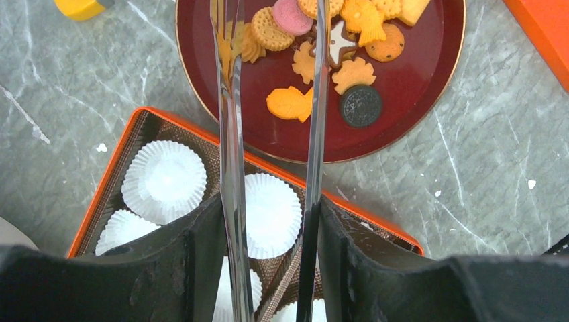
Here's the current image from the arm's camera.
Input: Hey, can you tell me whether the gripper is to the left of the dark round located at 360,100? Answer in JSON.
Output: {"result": true}
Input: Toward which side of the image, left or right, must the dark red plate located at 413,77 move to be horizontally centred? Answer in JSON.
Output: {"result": "left"}
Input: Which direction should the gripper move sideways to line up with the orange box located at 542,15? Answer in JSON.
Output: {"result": "right"}
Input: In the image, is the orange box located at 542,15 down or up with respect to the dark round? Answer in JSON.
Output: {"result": "up"}
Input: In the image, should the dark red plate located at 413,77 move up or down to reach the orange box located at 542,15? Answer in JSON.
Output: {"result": "up"}
